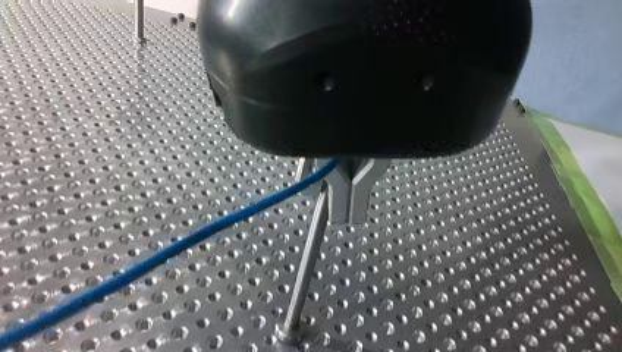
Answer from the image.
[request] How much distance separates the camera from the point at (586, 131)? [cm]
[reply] 69.8 centimetres.
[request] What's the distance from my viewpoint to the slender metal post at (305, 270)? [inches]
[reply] 9.3 inches.
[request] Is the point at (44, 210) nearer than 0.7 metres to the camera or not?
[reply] Yes.
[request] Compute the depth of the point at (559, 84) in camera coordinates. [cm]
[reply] 83.8 centimetres.
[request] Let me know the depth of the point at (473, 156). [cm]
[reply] 52.3 centimetres.
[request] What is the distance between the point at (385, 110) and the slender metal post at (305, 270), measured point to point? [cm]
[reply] 16.5 centimetres.
